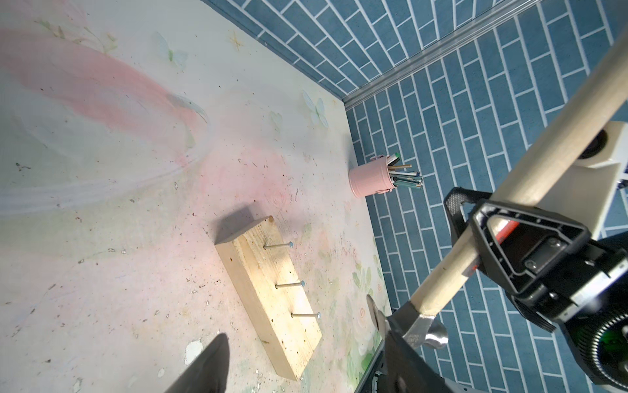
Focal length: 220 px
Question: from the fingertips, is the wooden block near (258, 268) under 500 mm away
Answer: yep

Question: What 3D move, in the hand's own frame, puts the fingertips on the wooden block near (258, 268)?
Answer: left: 62 mm, down: 101 mm, forward: 158 mm

